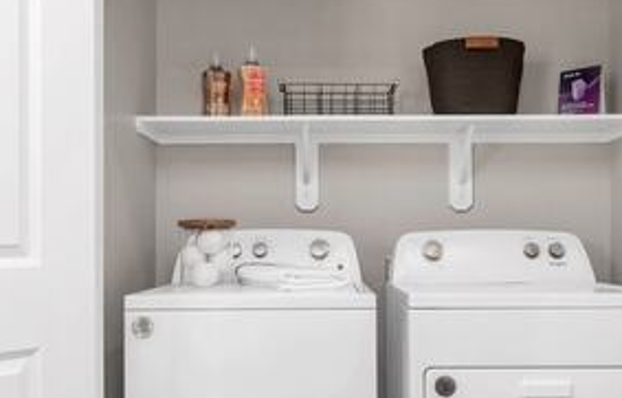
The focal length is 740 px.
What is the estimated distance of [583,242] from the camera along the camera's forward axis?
7.87 ft

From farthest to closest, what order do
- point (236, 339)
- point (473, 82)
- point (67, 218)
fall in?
point (473, 82) → point (236, 339) → point (67, 218)

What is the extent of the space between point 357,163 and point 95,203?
42.2 inches

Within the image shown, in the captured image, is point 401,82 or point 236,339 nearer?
point 236,339

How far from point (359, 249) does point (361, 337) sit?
74 centimetres

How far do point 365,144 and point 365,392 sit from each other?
37.6 inches

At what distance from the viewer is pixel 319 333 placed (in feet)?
5.56

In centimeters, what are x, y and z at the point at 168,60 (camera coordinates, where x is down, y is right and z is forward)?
(-45, -46, 245)

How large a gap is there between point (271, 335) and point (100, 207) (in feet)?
1.55

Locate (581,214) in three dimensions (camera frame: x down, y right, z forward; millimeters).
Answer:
(52, 881, 2403)

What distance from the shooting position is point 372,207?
242 cm

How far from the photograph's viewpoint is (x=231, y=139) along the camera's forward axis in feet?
7.75

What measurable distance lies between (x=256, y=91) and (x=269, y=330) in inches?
32.4

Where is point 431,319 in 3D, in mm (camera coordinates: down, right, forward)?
(283, 283, 1718)

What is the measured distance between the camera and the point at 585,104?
2247mm

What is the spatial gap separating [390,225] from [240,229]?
49 cm

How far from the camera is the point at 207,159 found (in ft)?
7.93

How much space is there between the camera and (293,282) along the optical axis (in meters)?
1.89

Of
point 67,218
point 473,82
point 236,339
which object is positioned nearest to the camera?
point 67,218

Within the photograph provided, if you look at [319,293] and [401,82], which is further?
[401,82]

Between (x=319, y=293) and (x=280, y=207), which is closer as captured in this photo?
(x=319, y=293)

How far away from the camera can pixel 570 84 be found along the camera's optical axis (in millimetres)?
2302

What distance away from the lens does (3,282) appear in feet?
4.18
